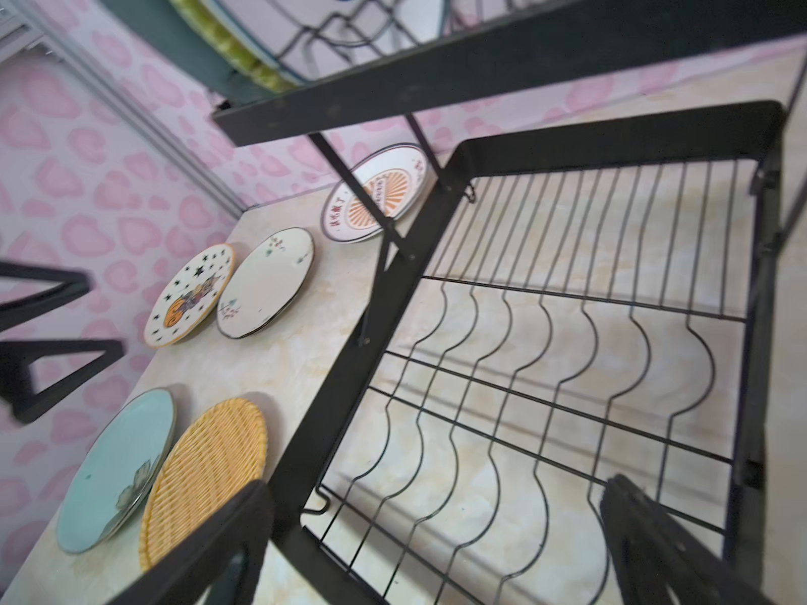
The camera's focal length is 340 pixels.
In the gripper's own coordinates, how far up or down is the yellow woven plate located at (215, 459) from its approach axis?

The gripper should go 24.8 centimeters down.

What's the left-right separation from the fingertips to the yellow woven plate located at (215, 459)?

Roughly 25.5 centimeters left.

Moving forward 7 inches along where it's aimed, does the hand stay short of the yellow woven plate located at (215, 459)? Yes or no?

Yes.

